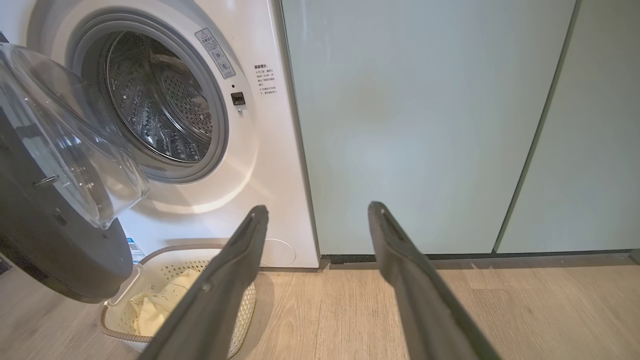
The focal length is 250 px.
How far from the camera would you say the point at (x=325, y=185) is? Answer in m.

approximately 0.509 m

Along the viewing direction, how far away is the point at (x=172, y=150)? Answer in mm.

approximately 614 mm

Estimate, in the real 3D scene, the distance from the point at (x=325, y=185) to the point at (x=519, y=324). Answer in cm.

approximately 51.3 cm

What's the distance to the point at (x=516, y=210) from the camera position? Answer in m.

approximately 0.503 m

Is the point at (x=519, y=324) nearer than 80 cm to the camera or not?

yes

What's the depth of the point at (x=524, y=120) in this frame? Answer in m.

approximately 0.405 m

